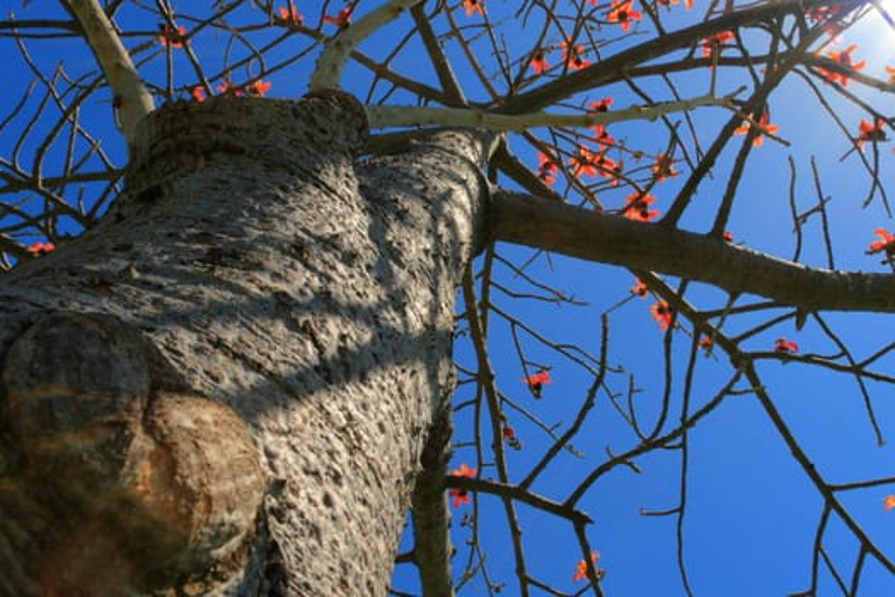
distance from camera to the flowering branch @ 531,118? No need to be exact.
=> I'd estimate 103 in.
